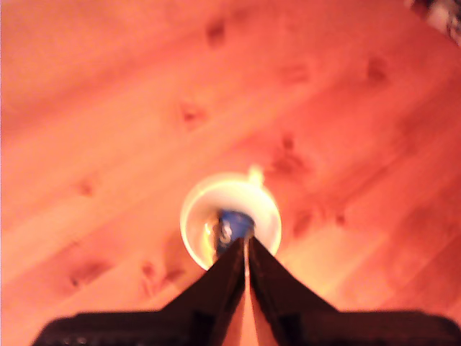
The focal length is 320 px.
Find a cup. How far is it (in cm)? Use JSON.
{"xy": [227, 201], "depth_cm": 30.7}
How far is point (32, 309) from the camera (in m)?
0.300
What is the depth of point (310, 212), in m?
0.361
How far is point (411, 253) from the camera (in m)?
0.350
